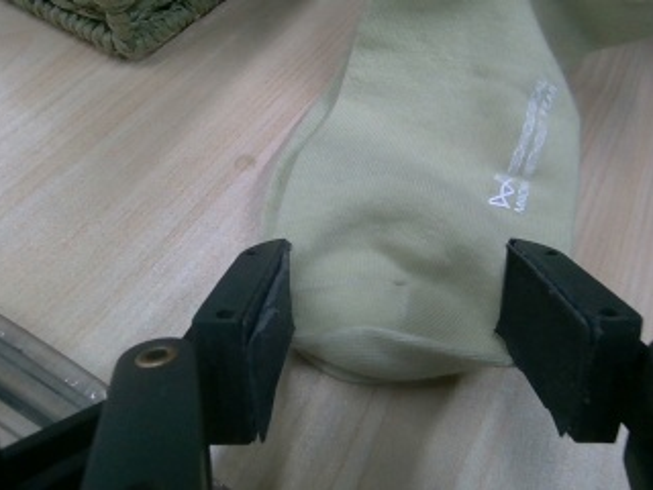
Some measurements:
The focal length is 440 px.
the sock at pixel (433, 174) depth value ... 10 cm.
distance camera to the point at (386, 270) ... 9 cm.
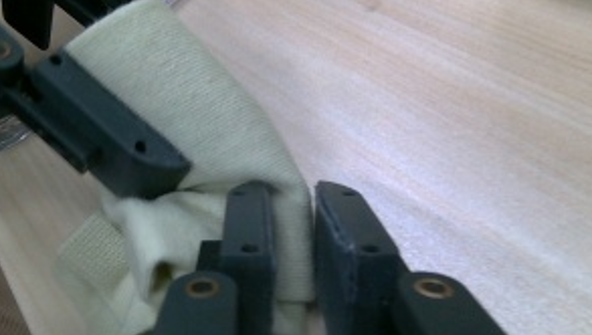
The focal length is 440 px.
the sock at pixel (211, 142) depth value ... 10 cm.
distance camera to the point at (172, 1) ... 18 cm.
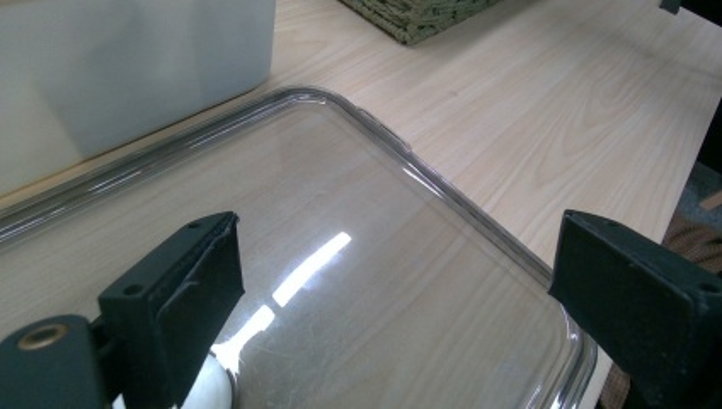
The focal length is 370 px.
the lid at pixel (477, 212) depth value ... 19 cm.
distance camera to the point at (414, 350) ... 15 cm.
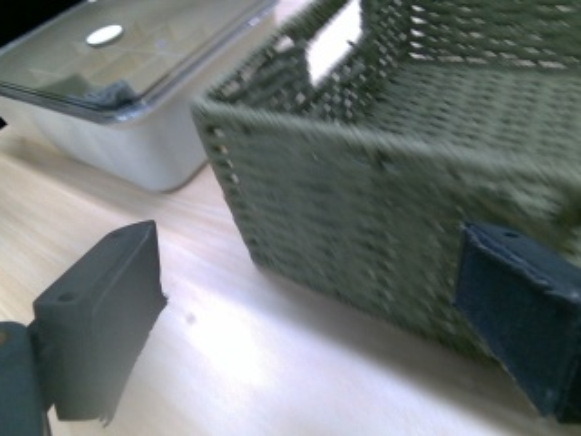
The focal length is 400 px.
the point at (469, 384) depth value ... 19 cm.
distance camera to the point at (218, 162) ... 19 cm.
